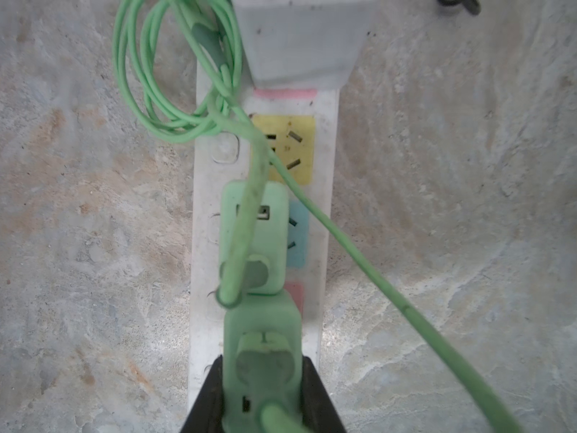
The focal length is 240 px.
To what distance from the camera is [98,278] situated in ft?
0.555

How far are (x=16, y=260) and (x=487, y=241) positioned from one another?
34.0 centimetres

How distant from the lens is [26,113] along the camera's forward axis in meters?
0.166

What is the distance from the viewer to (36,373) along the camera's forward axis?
0.172m

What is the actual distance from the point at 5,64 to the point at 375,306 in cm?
31.3

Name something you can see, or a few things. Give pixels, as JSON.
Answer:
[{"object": "green plug", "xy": [271, 239]}, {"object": "power strip", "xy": [203, 319]}]

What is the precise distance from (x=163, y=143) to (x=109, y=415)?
0.202 meters

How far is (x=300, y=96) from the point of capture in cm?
12.4

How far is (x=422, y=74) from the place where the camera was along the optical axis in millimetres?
164

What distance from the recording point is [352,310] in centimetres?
16.8

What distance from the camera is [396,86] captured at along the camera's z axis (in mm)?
164

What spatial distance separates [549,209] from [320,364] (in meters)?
0.170

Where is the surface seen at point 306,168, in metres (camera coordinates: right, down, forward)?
(0.008, -0.023, 0.128)

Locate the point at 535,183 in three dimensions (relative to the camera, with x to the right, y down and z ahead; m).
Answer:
(0.149, -0.018, 0.166)

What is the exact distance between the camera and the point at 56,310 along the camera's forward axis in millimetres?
170
